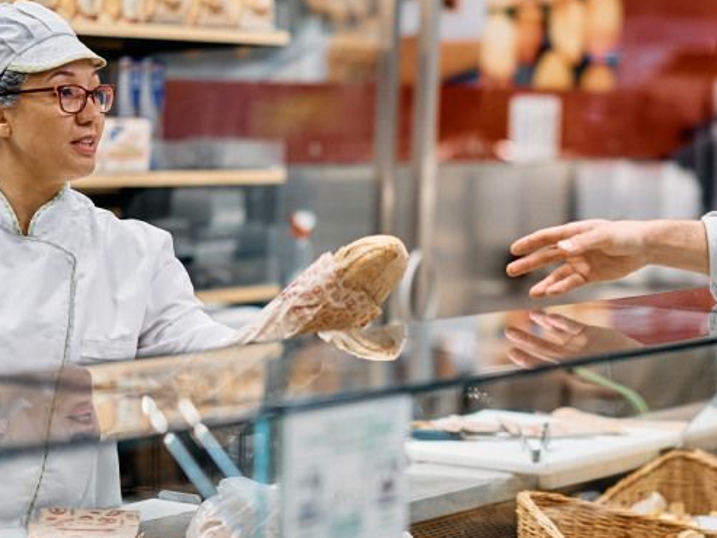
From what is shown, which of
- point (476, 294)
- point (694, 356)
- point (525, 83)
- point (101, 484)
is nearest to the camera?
point (101, 484)

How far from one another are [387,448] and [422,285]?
490cm

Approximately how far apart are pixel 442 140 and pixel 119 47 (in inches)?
146

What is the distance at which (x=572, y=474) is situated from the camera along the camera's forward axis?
11.3 ft

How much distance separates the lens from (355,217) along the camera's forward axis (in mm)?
7146

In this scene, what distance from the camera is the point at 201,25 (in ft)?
21.2

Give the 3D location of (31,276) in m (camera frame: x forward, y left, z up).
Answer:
(3.66, 0.59, -0.02)

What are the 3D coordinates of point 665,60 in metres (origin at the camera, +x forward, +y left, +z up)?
(11.10, -1.73, 1.18)

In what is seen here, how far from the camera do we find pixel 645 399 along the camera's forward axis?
3187 millimetres

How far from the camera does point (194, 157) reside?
6.48 m

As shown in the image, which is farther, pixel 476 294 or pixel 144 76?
pixel 476 294

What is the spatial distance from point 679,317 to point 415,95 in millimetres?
4305

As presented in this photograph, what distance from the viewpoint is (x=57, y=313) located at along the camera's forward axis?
3.67 meters

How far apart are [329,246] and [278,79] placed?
0.88 metres

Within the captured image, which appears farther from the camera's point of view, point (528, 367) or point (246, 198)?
point (246, 198)

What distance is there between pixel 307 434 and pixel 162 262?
1.86 metres

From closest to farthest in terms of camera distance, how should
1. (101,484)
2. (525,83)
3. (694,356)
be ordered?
(101,484), (694,356), (525,83)

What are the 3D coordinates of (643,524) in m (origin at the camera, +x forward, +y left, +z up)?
(3.46, -0.51, -0.45)

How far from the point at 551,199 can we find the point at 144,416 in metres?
7.60

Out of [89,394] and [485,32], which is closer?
[89,394]

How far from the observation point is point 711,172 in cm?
1099

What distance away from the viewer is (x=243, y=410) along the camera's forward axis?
2.01 m

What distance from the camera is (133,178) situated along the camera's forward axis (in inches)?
243
